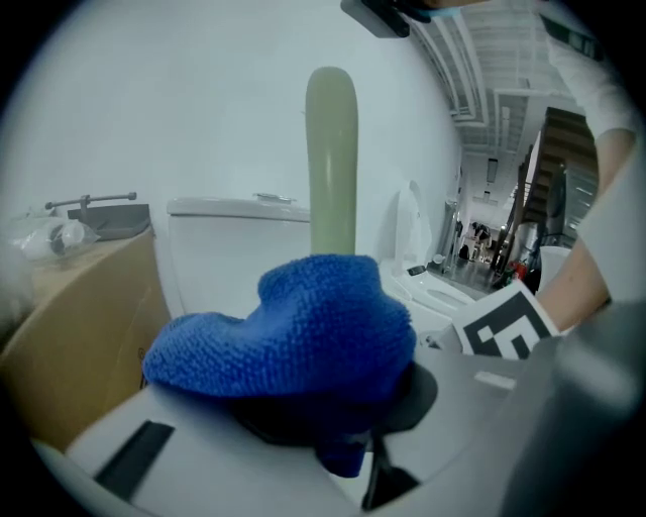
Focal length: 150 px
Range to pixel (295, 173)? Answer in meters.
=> 0.47 m
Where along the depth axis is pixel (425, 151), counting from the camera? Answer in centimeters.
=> 97 cm
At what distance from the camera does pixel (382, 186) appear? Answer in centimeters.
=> 74 cm
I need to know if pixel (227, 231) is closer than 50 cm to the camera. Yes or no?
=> yes
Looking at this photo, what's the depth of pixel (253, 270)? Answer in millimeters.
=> 262 mm
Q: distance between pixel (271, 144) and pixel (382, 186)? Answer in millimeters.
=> 584 mm
